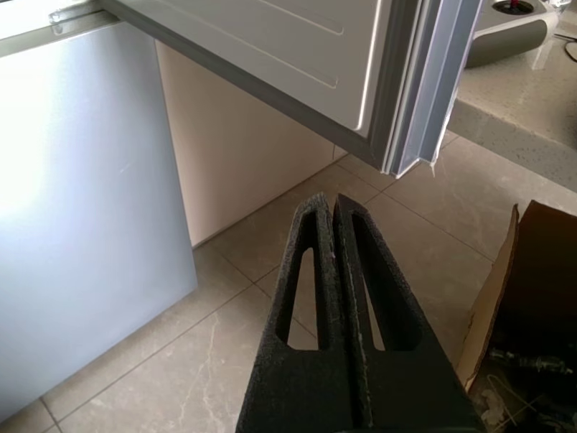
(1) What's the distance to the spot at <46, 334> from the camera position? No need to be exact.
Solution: 101 cm
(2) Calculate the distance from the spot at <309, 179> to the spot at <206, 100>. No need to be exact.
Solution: 66 cm
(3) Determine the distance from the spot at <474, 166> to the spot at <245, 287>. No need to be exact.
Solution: 102 cm
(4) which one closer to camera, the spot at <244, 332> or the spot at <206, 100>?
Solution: the spot at <206, 100>
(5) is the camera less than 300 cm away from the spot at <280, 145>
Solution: yes
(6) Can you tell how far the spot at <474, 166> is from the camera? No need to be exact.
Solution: 178 cm
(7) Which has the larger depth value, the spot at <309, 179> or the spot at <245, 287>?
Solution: the spot at <309, 179>
